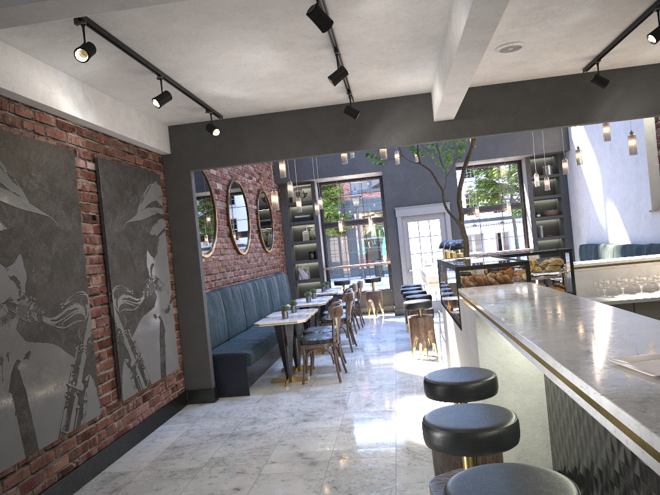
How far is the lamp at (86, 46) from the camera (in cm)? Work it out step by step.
Edges: (85, 25), (75, 59)
Real size ~ 20.1 cm
Apparent size = sqrt((85 - 75)**2 + (59 - 25)**2) = 35 px
Focal length ~ 570 px
Depth = focal length * real size / apparent size = 570 * 20.1 / 35 = 327.3 cm
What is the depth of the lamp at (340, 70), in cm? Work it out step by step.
Edges: (339, 52), (329, 81)
Real size ~ 22.5 cm
Apparent size = sqrt((339 - 329)**2 + (81 - 52)**2) = 31 px
Depth = focal length * real size / apparent size = 570 * 22.5 / 31 = 413.7 cm
